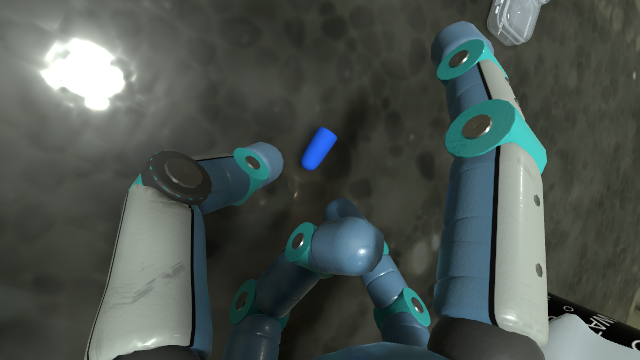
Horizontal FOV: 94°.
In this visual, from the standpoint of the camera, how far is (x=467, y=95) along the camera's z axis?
70 mm

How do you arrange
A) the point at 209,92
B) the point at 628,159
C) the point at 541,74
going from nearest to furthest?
the point at 209,92
the point at 541,74
the point at 628,159

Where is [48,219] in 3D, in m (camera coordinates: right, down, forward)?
(-0.108, 0.016, 0.121)

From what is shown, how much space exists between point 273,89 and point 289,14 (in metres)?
0.04

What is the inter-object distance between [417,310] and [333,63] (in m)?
0.13

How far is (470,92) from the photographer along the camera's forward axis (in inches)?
2.75

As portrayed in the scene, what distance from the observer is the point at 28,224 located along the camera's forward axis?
0.12 meters

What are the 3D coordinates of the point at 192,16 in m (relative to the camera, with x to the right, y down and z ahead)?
(-0.056, -0.072, 0.134)

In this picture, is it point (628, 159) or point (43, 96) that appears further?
point (628, 159)

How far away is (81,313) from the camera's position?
130 millimetres

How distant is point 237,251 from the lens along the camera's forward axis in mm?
158

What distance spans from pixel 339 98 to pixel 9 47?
139 mm

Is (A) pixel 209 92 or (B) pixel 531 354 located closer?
(B) pixel 531 354

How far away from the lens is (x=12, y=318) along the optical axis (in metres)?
0.12

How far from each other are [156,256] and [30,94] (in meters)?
0.11

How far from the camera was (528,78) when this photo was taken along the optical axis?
0.820 feet

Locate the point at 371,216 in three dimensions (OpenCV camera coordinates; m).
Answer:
(0.033, 0.024, 0.195)

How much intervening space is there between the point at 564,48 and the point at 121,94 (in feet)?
1.12

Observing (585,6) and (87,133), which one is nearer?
(87,133)

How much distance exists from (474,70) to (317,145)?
9.5 centimetres

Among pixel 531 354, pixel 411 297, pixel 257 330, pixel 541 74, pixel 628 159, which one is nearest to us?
pixel 531 354

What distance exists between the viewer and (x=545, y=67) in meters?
0.26

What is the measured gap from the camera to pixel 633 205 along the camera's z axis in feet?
1.26
